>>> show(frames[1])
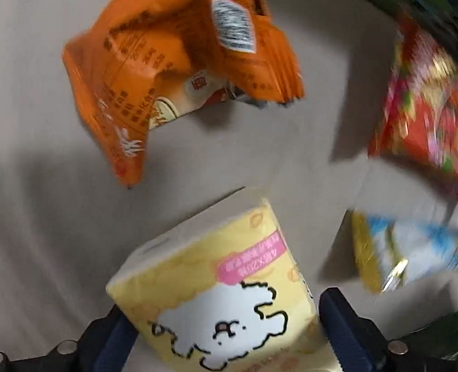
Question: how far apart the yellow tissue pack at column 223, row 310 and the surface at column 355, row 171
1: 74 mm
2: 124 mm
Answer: 1

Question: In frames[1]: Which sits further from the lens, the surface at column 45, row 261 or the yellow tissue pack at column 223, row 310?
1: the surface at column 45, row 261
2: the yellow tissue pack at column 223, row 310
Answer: 1

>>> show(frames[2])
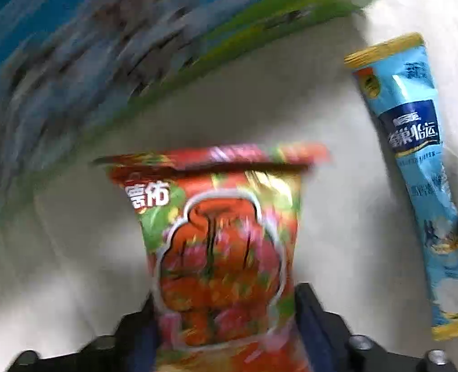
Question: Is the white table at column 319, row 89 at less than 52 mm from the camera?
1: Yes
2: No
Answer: 2

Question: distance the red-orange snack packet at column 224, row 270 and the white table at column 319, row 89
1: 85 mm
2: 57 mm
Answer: 1

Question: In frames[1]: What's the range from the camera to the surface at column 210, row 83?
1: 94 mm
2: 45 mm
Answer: 1

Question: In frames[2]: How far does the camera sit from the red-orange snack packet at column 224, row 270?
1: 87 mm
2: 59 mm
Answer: 1

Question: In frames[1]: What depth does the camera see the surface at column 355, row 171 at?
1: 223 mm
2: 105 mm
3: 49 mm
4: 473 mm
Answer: 2

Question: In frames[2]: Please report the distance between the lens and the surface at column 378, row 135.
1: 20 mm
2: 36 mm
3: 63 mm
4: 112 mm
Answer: 4

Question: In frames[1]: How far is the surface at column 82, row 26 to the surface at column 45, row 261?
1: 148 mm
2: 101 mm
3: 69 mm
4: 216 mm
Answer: 2

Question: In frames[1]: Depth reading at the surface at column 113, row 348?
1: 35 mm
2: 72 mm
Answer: 2

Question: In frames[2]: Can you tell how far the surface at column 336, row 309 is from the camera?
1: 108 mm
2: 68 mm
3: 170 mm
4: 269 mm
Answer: 1

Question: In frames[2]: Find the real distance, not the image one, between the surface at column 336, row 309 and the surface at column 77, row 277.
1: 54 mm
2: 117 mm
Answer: 2

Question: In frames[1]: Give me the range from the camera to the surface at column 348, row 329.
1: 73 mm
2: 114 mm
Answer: 1

